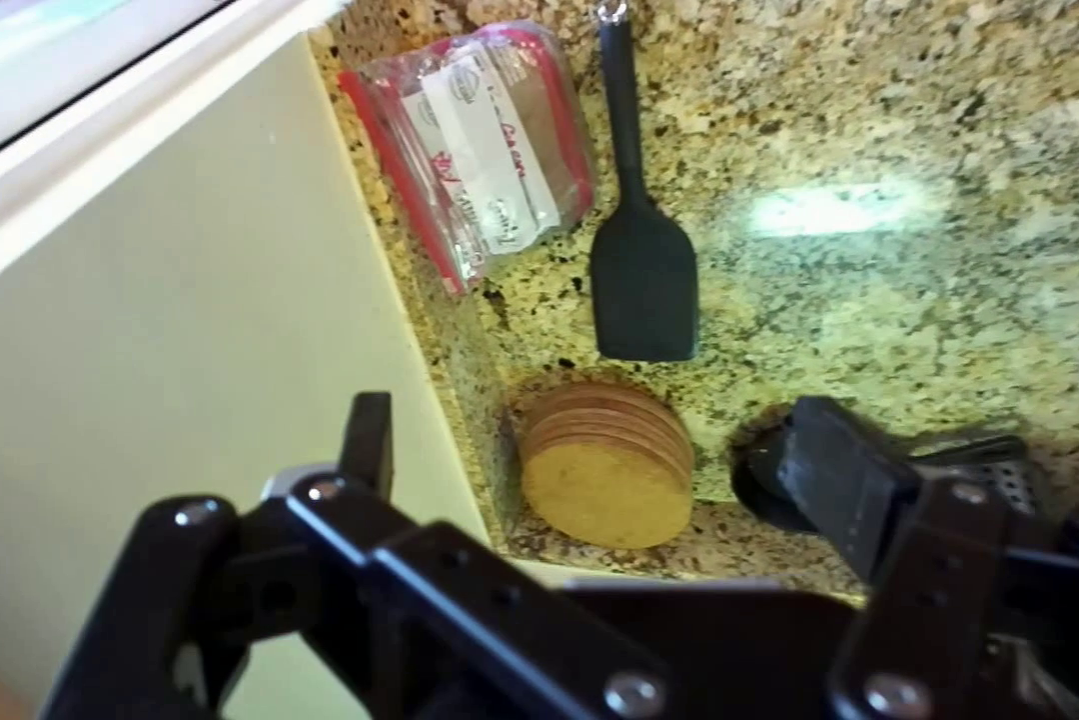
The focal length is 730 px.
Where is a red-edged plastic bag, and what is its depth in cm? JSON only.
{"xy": [467, 108], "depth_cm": 53.4}
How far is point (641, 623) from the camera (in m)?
0.091
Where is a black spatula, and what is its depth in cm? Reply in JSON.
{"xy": [644, 286], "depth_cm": 66.6}
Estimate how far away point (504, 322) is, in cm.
76.7
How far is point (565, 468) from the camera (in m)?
0.762
